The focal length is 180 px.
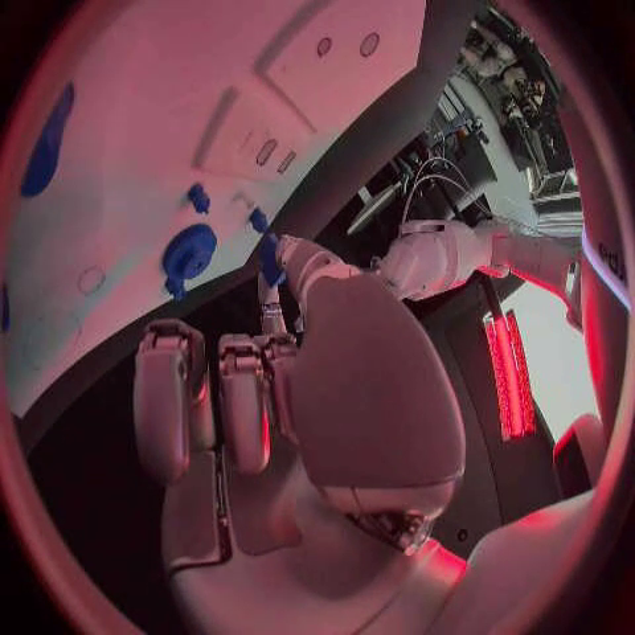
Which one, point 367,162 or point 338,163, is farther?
point 367,162

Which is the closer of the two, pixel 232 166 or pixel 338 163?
pixel 232 166

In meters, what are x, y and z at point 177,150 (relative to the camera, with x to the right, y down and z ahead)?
(-0.084, -0.083, 0.072)

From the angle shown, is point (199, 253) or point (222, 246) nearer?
point (199, 253)

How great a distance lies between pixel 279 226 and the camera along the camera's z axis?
0.318 metres

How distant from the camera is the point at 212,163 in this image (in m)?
0.098

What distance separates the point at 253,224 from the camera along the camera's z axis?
0.212 metres

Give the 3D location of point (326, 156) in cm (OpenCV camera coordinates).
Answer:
(1.9, -18.2, 21.4)

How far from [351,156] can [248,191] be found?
0.208 m

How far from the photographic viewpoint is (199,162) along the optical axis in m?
0.092

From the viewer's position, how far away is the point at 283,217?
11.70 inches

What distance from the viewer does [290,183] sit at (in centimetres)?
21.6

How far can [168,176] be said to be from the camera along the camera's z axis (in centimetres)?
8.1

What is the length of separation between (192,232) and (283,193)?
0.138 metres

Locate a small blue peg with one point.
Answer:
[271, 258]

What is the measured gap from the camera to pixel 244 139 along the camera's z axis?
0.333 ft

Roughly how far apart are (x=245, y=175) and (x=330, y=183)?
0.226m

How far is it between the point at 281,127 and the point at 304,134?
0.038 meters
